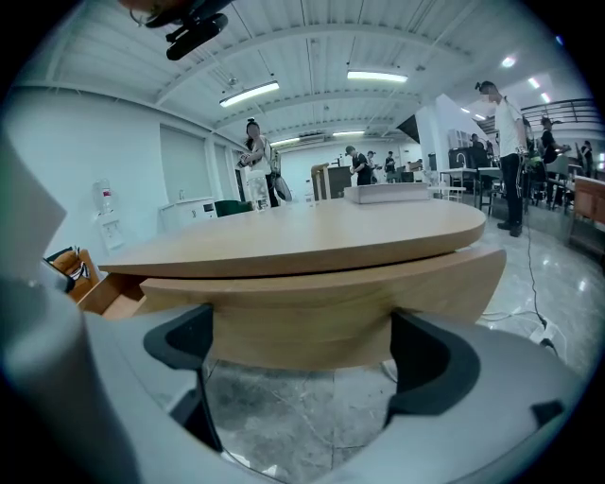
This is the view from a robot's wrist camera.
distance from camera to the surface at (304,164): 509.9 cm
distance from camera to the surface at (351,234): 11.0 cm
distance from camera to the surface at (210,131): 298.1 cm
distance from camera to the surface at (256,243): 12.4 cm
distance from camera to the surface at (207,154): 317.5 cm
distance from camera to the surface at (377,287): 9.6 cm
